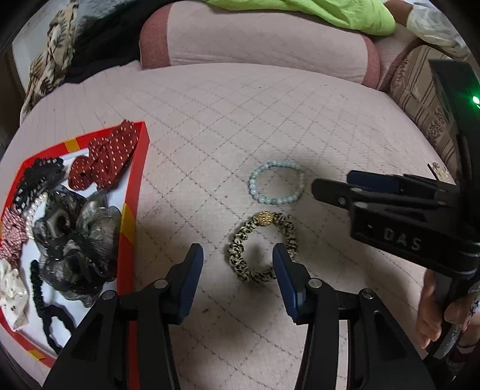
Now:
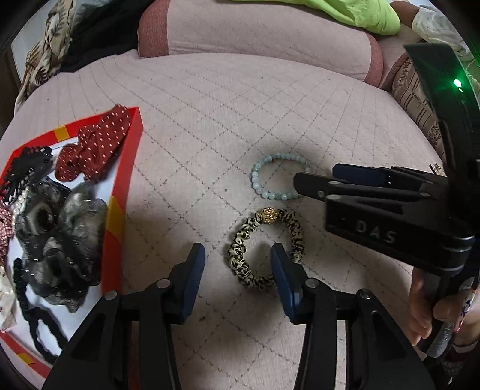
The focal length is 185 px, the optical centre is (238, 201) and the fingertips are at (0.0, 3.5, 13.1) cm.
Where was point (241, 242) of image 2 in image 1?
[239, 243]
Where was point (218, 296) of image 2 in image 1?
[219, 290]
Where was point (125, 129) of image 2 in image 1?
[134, 143]
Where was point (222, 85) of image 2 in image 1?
[221, 97]
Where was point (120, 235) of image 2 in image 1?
[132, 238]
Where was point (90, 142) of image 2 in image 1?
[101, 155]
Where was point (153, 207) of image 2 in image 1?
[161, 213]
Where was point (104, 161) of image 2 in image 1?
[116, 172]
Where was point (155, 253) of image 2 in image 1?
[163, 254]
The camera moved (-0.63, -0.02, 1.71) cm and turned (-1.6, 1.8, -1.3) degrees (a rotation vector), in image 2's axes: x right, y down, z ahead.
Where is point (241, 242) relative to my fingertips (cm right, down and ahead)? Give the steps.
Match in image 1: (239, 243)
Lens distortion: small
Corrected for the turn = (239, 243) rotated by (1.6, -1.8, 1.3) degrees = (232, 238)
Shift in x = 232 − 241 = -9 px, too small to triangulate
Depth ≈ 13.0 cm
Right of the camera = (x − centre x) × depth / focal length = (241 − 238) × 13.0 / 185 = 0.2 cm
Down from the camera = (y − centre y) × depth / focal length = (242 − 201) × 13.0 / 185 = 2.9 cm
From the fingertips = (right, down, depth) − fingertips = (0.2, 2.9, 13.0) − (0.0, 3.5, 13.1) = (0.2, -0.6, -0.1) cm
Would the fingertips close on that exact spot? yes
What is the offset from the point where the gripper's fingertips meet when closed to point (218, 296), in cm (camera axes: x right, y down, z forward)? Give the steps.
Match in image 1: (219, 290)
Lens distortion: too large to triangulate
Depth ≈ 11.2 cm
Right of the camera ≈ -1.3 cm
Down from the camera ≈ 6.4 cm
From the fingertips = (right, down, depth) − fingertips = (-1.3, 6.4, 11.2) − (0.0, 3.5, 13.1) = (-1.3, 2.9, -1.9) cm
Would the fingertips close on that exact spot? no
